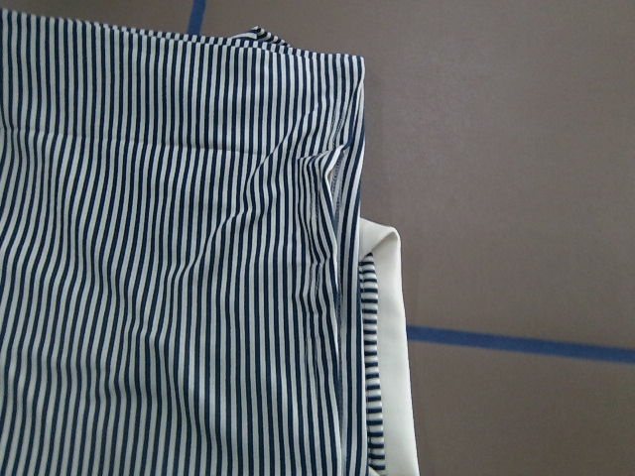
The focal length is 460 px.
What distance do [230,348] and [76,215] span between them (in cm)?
13.4

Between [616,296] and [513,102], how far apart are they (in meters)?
0.158

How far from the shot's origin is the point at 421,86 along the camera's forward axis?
35.1 centimetres

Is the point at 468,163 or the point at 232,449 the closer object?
the point at 232,449

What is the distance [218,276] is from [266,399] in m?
0.082

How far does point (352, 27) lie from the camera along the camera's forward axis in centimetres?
36.2

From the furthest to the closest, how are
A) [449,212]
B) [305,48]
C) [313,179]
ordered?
[305,48] → [449,212] → [313,179]

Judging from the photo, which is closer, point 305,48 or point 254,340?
point 254,340

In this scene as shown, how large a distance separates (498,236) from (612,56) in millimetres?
189

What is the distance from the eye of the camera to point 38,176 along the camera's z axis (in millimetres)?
310

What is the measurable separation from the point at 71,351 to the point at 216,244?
4.27 inches

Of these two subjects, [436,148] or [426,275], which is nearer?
[426,275]

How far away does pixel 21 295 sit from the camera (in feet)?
0.948

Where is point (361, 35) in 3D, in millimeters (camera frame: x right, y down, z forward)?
(34, -158, 360)

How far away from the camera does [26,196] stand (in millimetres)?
308

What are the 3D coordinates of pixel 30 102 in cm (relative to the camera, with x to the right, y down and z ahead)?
(-20.1, -9.4, 31.9)

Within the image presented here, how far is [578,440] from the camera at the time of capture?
28.5 cm

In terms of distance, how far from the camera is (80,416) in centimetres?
27.3

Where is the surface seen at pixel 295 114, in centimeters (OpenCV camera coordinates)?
(-1.7, -8.7, 32.6)

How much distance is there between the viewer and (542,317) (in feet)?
1.004

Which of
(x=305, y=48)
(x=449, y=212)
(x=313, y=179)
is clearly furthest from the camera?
(x=305, y=48)

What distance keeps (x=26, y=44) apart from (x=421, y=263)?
31.5 centimetres

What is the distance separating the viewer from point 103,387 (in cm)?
27.6
